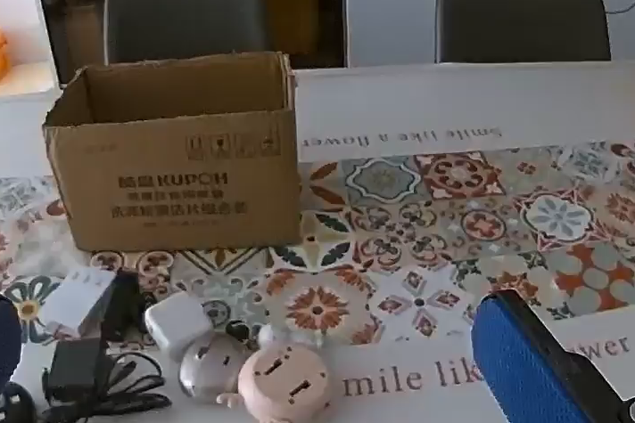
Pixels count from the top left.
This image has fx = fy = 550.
### For someone behind the camera facing the same way, is the white cube charger on their left-hand side? Answer in JSON.
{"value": "yes"}

### From the camera's own point of view, is the silver round gadget at (x=210, y=365) toward its right or left? Answer in JSON.
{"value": "left"}

### Which side of the frame, left or right, holds the white cube charger? Answer in JSON.
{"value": "left"}

### Which side, right or left, should the arm veer to avoid clipping the silver round gadget at (x=210, y=365)? Answer in JSON.
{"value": "right"}

### Which image direction, left or right, takes a centred tool toward the cardboard box at (x=166, y=156)? Answer in JSON.
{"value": "left"}

### If the robot shifts sideways to the camera's right, does it go away from or toward the cardboard box at (x=166, y=156)? Answer in JSON.
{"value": "away from"}

